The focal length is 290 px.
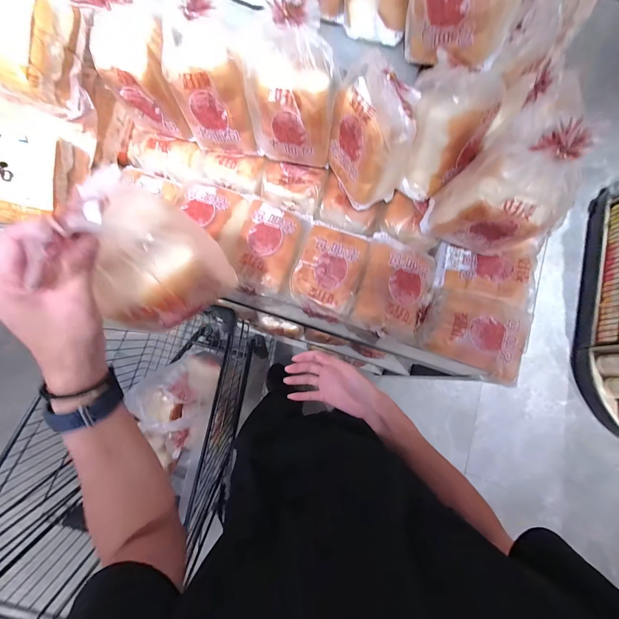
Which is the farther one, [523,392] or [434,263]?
[523,392]

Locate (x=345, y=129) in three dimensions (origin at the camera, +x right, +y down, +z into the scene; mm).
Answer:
(62, -311, 501)

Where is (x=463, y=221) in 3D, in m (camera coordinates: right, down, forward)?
(0.267, -0.153, 0.501)

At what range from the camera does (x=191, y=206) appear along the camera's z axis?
0.577 m

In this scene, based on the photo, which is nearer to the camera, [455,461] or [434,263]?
[434,263]

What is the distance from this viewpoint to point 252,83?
1.524 ft

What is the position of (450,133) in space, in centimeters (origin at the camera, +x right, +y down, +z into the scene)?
(23.7, -29.6, 48.7)

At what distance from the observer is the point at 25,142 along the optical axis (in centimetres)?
47.2

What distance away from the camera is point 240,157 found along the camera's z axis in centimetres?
61.3

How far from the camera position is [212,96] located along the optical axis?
499 mm

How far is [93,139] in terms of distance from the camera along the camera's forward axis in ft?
1.876

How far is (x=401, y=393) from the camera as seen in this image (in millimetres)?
1473

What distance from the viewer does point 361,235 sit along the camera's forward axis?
60.9 cm

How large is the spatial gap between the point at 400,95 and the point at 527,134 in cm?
21.1

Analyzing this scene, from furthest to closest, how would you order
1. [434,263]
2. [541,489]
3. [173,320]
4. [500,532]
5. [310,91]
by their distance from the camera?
1. [541,489]
2. [434,263]
3. [310,91]
4. [500,532]
5. [173,320]

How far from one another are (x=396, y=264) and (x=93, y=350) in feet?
1.619

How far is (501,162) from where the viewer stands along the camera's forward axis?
1.402 feet

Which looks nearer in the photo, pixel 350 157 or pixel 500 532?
pixel 500 532

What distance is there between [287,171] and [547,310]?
168.3 cm

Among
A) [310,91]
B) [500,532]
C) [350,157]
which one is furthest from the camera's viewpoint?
[350,157]

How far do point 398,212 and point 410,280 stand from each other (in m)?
0.164

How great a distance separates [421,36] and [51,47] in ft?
1.928

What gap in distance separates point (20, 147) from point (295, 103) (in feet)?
1.489
